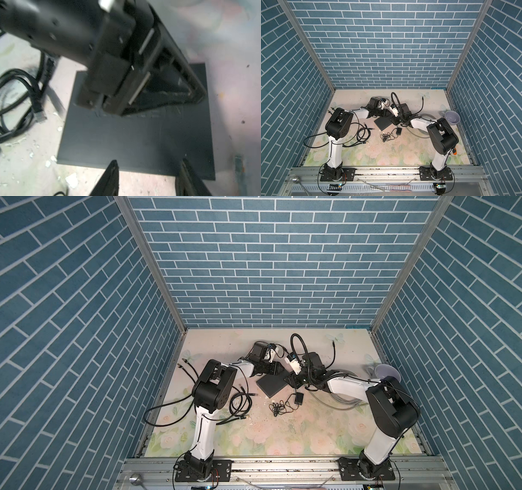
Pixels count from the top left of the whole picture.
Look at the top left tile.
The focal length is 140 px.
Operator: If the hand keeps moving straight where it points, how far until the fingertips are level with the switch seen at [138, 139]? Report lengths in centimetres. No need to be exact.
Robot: 5 centimetres.
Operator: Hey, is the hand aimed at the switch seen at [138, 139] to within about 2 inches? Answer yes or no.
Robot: Yes.
